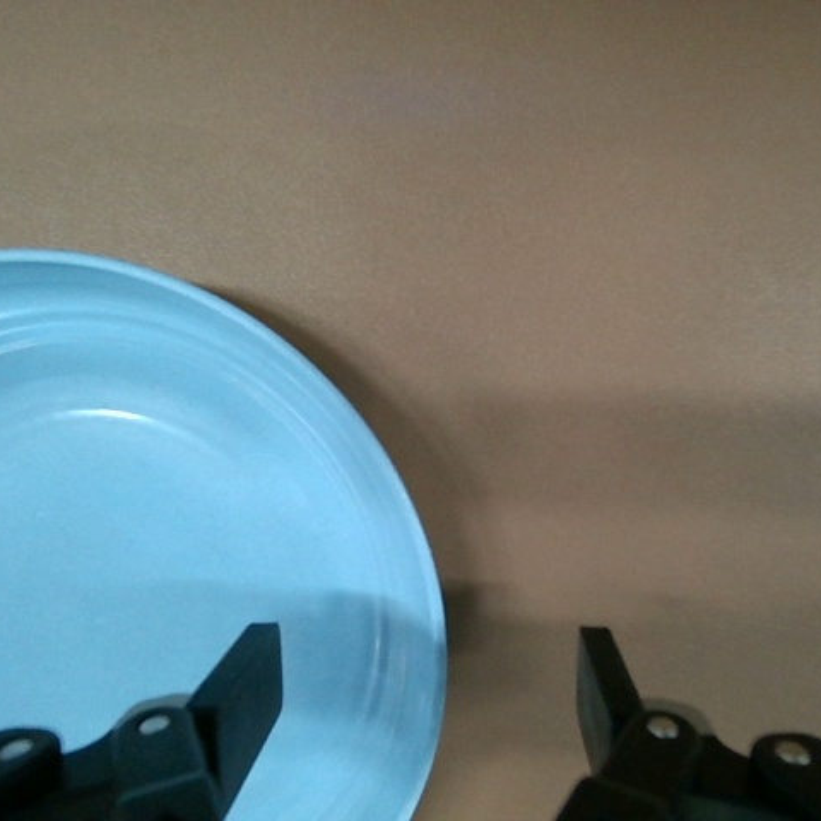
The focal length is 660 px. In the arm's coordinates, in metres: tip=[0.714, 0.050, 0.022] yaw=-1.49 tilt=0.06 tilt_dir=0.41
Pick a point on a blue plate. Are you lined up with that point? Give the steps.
Blue plate: at (153, 483)
Where the gripper would land: (435, 651)
Error right in the picture ≈ -0.076 m
Error up in the picture ≈ 0.041 m
Picture right, in the arm's axes = (cos(yaw), sin(yaw)) = (cos(-1.49), sin(-1.49)) = (0.081, -0.997)
Picture up, in the arm's axes = (-sin(yaw), cos(yaw)) = (0.997, 0.081)
Move = error right × picture right + error up × picture up = -0.076 × (0.081, -0.997) + 0.041 × (0.997, 0.081) = (0.035, 0.079) m
Goal = tip + move = (0.714, 0.050) + (0.035, 0.079) = (0.749, 0.129) m
Distance to move = √(0.035² + 0.079²) = 0.086 m
Lined up (within 0.02 m)? 0.086 ≥ 0.02, so no
